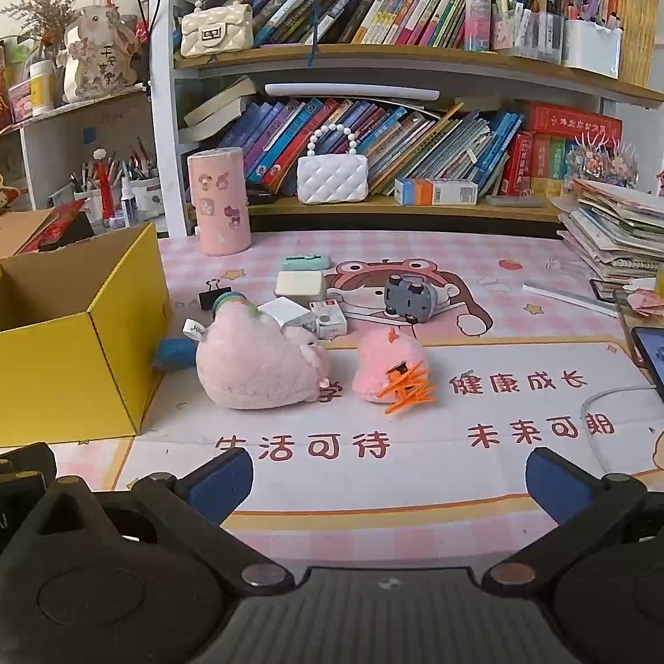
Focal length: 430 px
Which way, up or down in the image, would the pink plush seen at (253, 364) have to slide to end up at the pink cylinder?
Answer: Up
In comparison to the pink cylinder, how is the pink plush placed relative to the camera: closer or farther?
Answer: Closer
Is the pink plush small enough across to fit between gripper fingers set to 16 cm?
Answer: Yes
